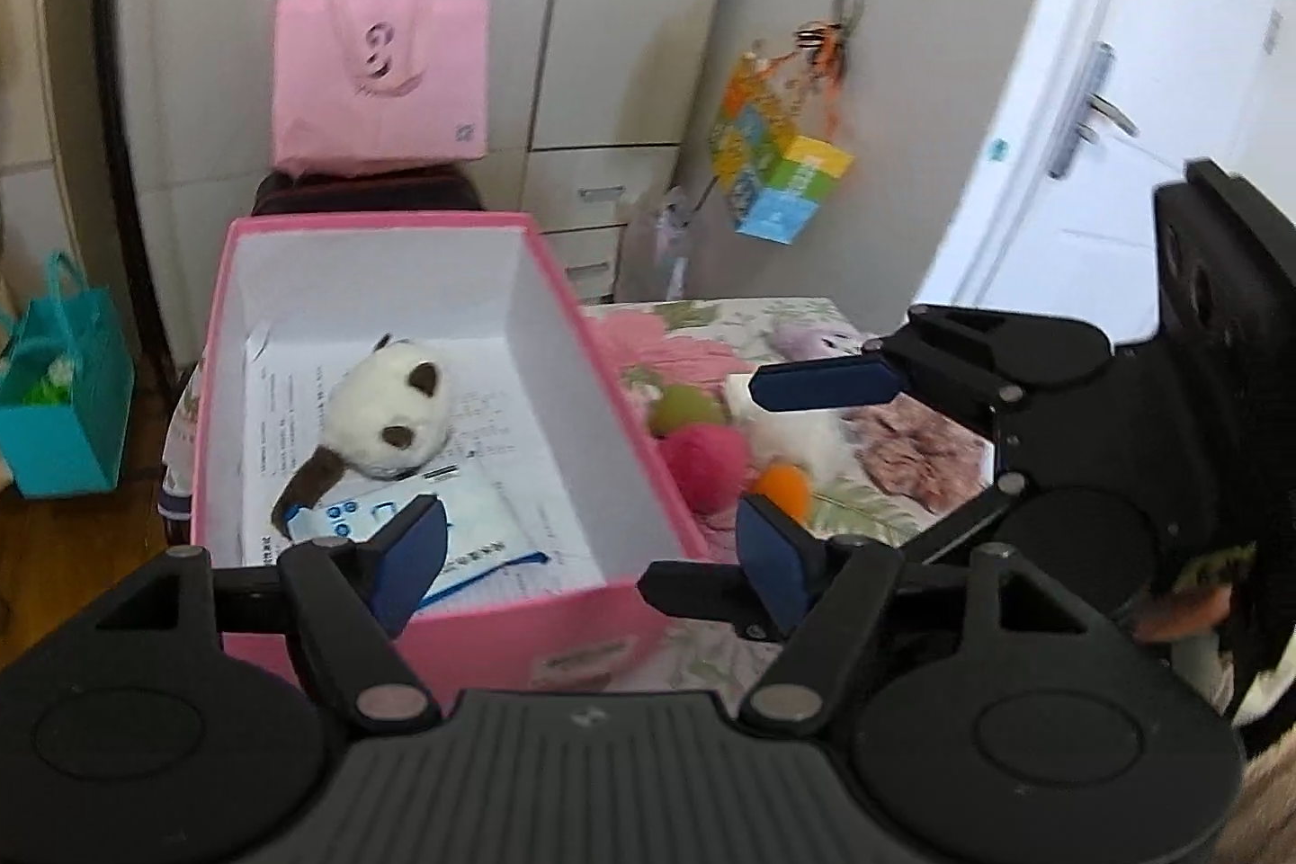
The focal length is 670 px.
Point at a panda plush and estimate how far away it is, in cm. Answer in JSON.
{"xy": [388, 415], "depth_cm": 35.6}
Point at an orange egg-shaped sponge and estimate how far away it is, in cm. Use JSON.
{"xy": [779, 476], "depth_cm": 41.1}
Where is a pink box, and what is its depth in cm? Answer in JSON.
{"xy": [308, 289], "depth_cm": 43.1}
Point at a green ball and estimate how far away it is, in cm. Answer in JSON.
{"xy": [678, 407], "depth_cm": 44.3}
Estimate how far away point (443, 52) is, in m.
0.893
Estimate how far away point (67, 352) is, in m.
0.808
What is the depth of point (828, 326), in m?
0.632
